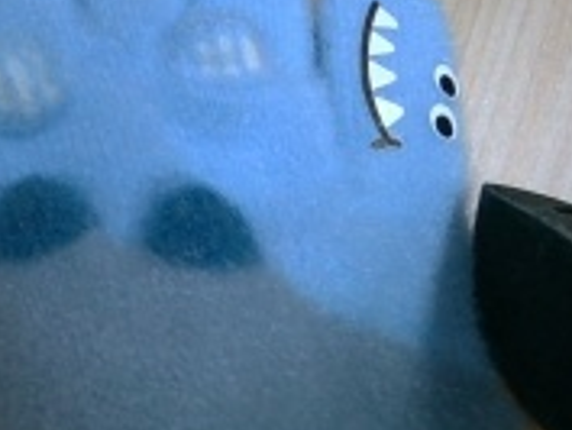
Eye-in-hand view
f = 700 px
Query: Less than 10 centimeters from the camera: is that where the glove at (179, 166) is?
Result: Yes
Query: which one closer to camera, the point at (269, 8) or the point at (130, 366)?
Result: The point at (130, 366)
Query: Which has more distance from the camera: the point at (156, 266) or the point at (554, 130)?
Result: The point at (554, 130)
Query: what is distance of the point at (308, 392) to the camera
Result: 6.9 centimeters
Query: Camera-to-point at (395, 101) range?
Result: 10.2 centimeters
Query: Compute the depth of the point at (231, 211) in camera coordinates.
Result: 7.5 centimeters
